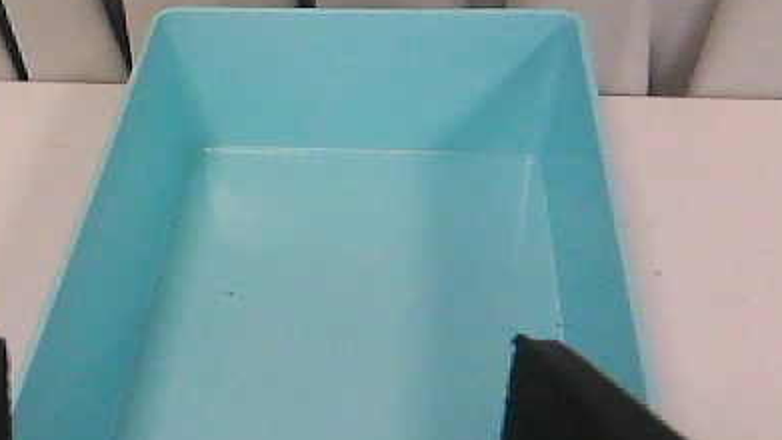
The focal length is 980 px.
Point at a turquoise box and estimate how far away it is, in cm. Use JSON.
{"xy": [349, 197], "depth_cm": 57.7}
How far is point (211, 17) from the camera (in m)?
0.556
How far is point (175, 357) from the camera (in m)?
0.499
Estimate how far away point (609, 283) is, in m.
0.415
